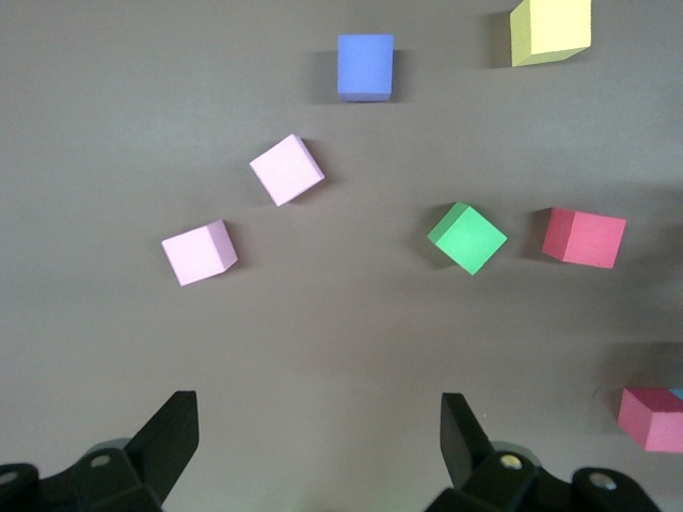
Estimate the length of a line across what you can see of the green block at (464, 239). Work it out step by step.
True size ≈ 6.1 cm
Opposite edges: (449, 257), (484, 217)
Size in the image = √((484 − 449)² + (257 − 217)²) = 53 px
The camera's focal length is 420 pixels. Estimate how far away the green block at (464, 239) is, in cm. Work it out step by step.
Distance = focal length × true size ÷ size in the image = 420 × 6.1 ÷ 53 = 48.3 cm
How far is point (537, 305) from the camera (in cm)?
56.9
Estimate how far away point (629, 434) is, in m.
0.58
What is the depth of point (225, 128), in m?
0.53
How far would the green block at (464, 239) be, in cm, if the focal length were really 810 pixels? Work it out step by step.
Distance = focal length × true size ÷ size in the image = 810 × 6.1 ÷ 53 = 93.2 cm
